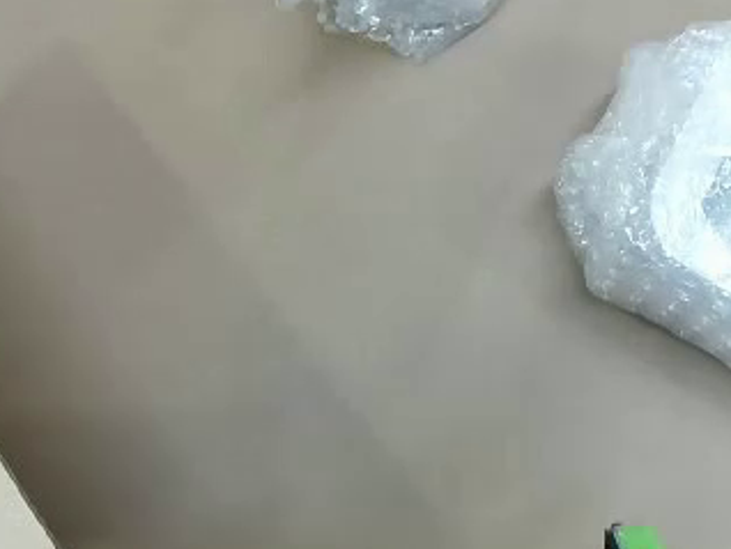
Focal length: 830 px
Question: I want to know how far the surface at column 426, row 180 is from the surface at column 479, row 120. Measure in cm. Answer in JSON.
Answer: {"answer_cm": 2.6}

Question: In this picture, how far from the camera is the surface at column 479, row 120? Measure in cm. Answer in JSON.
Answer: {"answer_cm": 25.7}

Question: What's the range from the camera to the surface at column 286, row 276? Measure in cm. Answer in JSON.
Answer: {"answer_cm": 25.7}

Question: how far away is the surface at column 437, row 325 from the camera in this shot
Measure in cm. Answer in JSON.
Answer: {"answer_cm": 24.8}

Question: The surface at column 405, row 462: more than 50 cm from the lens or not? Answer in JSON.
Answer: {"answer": false}

